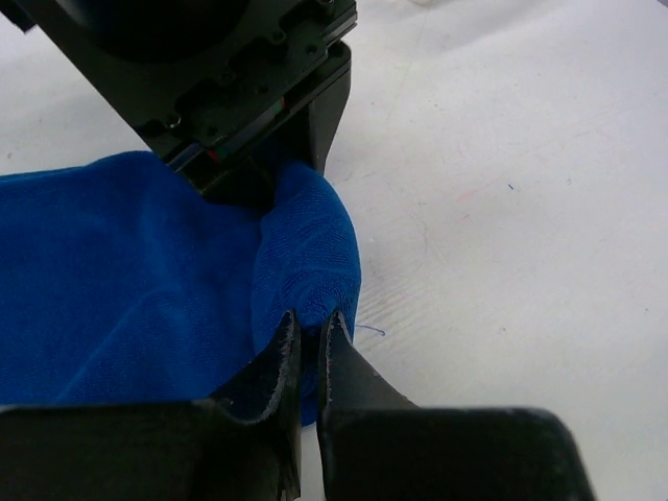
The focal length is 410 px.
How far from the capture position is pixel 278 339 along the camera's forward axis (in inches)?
4.49

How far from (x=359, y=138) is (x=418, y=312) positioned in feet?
0.382

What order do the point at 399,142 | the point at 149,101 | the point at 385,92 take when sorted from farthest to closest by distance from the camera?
the point at 385,92
the point at 399,142
the point at 149,101

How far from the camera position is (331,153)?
0.245 metres

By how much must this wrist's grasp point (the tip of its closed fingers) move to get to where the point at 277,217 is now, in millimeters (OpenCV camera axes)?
(-17, -39, 15)

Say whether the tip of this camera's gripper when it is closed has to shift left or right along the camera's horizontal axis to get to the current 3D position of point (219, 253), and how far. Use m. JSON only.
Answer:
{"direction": "left", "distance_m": 0.046}

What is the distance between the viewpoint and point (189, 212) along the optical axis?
0.190 meters

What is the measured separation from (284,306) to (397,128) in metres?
0.164

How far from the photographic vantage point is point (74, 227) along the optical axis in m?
0.186

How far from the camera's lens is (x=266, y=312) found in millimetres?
151

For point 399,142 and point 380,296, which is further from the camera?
point 399,142

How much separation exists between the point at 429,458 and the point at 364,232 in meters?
0.192

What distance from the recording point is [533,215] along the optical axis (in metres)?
0.244

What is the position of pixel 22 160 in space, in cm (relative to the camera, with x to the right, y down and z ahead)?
(-16.8, -5.0, 21.3)

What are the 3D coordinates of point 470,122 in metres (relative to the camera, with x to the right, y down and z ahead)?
(0.088, -0.089, 0.275)

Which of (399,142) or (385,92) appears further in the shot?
(385,92)

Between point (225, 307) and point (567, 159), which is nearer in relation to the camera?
point (225, 307)

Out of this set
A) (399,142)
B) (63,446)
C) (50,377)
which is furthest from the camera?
(399,142)

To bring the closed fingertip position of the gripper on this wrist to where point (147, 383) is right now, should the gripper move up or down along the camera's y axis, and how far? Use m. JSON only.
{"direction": "down", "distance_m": 0.026}

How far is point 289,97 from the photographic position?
0.132 m

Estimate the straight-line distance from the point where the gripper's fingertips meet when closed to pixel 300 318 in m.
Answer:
0.012

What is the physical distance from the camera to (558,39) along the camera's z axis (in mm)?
341

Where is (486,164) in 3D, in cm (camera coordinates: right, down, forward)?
(9.3, -5.7, 25.9)

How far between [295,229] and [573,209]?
0.617 ft

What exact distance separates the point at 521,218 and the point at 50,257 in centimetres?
24.7

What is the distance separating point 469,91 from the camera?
0.291m

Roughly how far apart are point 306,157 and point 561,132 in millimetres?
206
